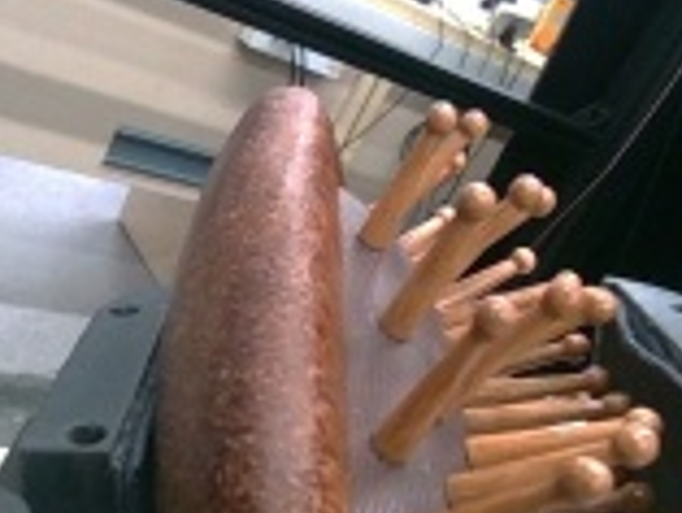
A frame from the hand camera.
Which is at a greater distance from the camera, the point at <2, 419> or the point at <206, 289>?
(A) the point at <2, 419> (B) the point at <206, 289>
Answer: A
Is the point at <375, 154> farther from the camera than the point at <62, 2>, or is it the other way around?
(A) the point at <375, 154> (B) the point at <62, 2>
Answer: A
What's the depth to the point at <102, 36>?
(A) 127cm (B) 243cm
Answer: A
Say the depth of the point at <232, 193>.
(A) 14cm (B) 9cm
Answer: B
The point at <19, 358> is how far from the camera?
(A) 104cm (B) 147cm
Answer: B
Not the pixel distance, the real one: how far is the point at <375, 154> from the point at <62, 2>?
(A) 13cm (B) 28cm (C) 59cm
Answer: C
